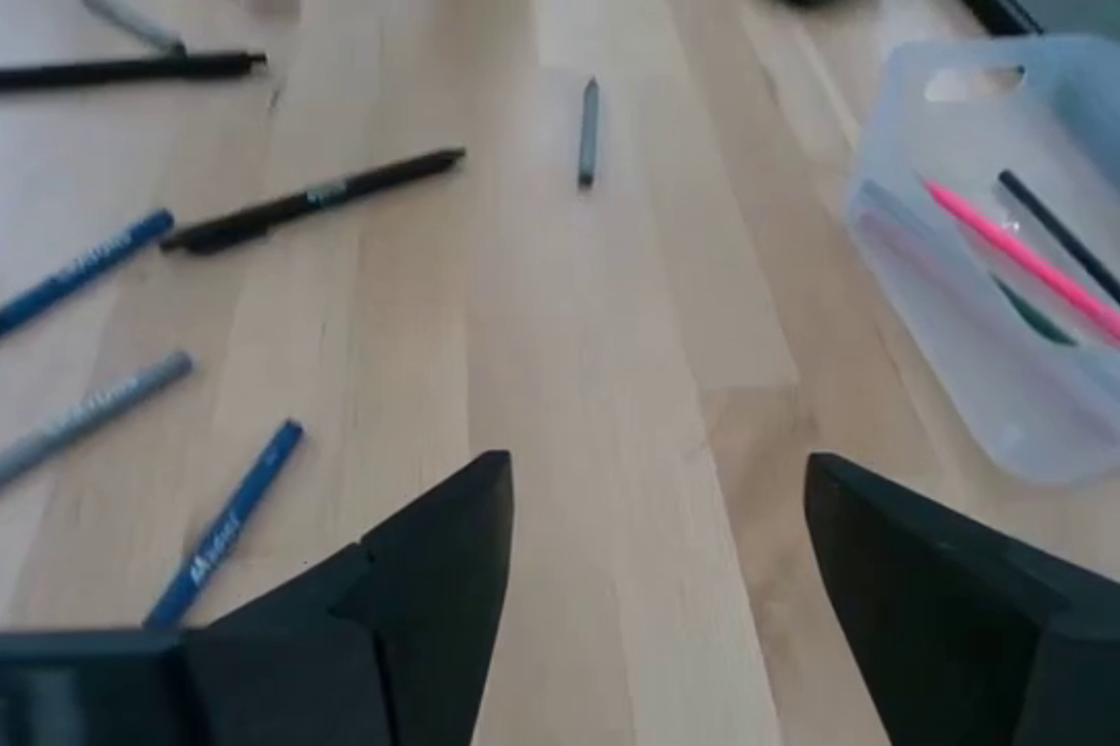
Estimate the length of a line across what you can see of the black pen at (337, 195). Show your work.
True span ≈ 13.9 cm
Endpoints: (168, 250), (464, 155)
Span in the image = sqrt((464 - 168)^2 + (250 - 155)^2) = 311 px
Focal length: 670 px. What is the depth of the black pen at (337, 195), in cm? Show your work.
Depth = focal length * true span / span in the image = 670 * 13.9 / 311 = 29.9 cm
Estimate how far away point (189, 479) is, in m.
0.231
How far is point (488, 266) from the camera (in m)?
0.303
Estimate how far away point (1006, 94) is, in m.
0.440
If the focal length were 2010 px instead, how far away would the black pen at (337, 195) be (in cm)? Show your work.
Depth = focal length * true span / span in the image = 2010 * 13.9 / 311 = 89.8 cm
